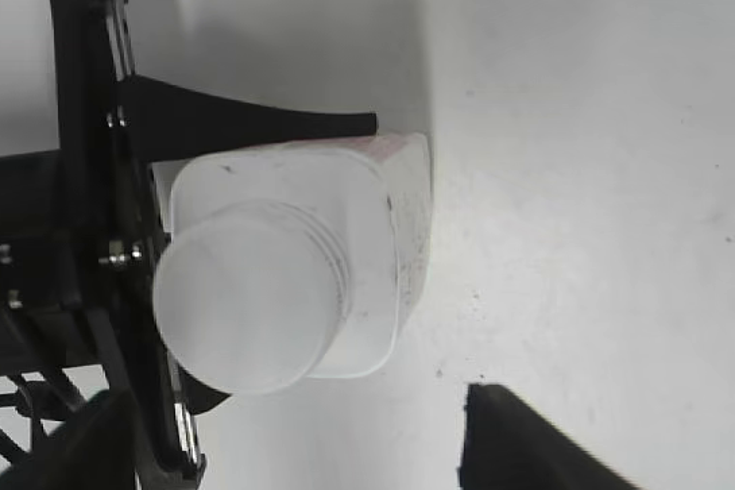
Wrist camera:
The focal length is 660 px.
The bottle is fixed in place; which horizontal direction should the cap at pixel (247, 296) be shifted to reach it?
Right
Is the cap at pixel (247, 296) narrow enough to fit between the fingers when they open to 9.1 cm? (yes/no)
Yes
